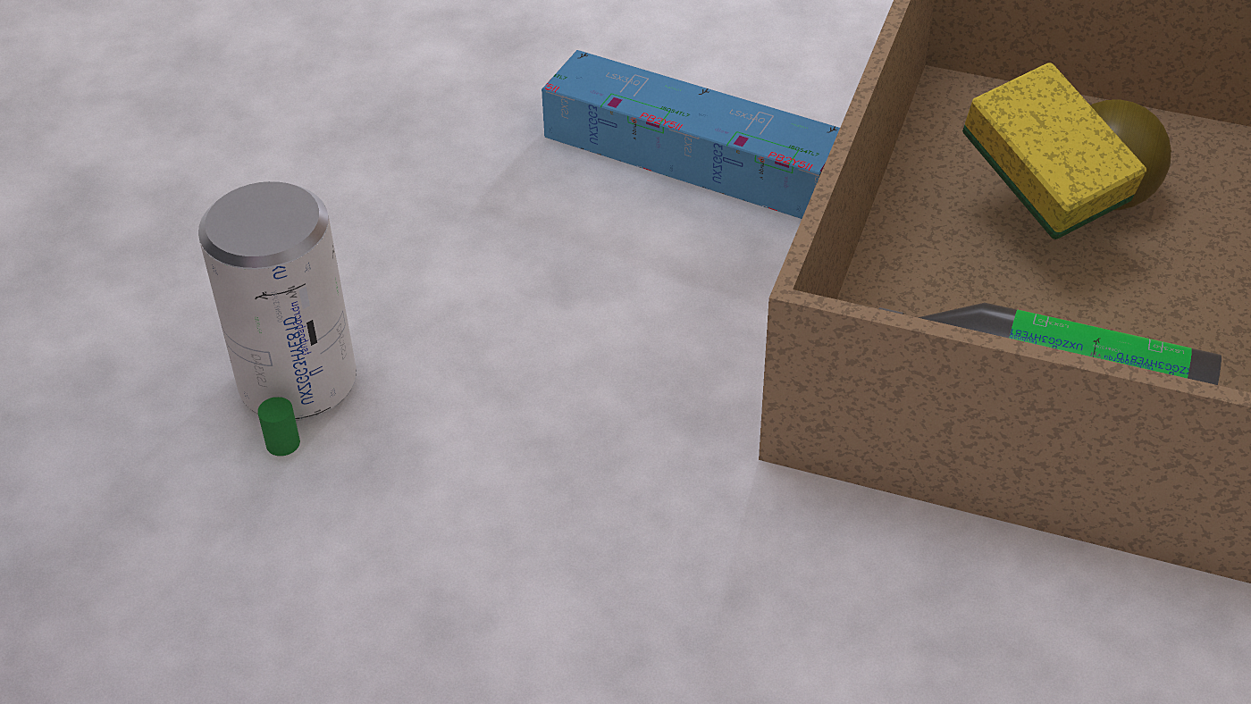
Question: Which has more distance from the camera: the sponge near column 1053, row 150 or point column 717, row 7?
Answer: Point column 717, row 7

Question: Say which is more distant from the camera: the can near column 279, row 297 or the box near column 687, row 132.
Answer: The box

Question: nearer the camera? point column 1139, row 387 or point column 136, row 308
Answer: Point column 1139, row 387

